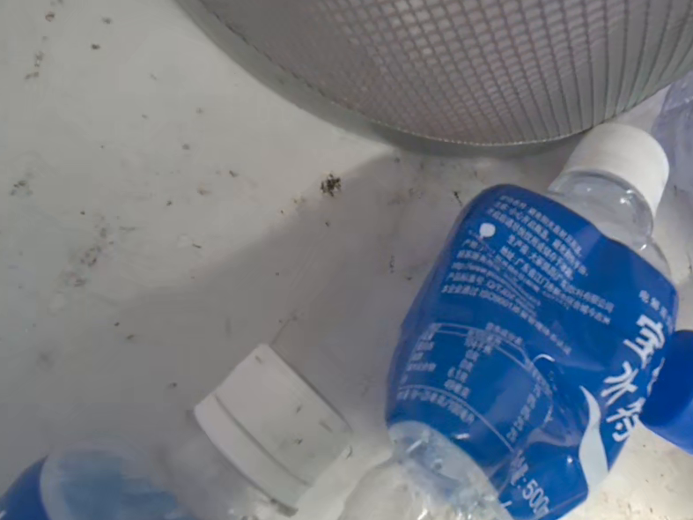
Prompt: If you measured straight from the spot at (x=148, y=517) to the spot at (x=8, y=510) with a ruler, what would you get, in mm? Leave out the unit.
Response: 25

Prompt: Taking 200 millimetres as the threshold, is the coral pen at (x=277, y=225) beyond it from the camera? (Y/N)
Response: Not in frame

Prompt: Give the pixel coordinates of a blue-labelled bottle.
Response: (x=529, y=350)

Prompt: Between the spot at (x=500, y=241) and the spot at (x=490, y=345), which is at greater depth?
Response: spot at (x=500, y=241)

